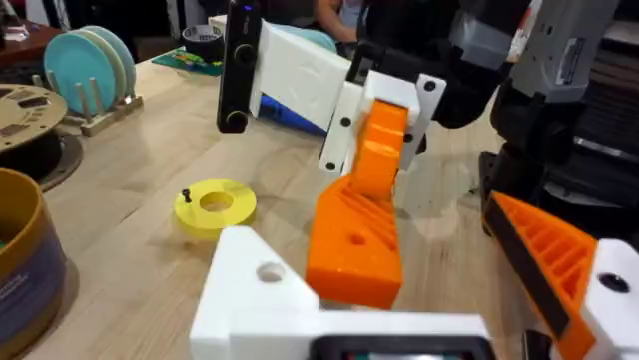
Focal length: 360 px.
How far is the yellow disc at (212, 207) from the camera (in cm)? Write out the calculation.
True size ≈ 8.8 cm
Opposite edges: (179, 223), (251, 190)
Size in the image = √((251 − 179)² + (223 − 190)²) = 79 px
Distance = focal length × true size / size in the image = 360 × 8.8 / 79 = 40.1 cm
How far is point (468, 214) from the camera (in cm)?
46.3
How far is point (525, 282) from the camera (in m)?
0.17
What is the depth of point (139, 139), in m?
0.53
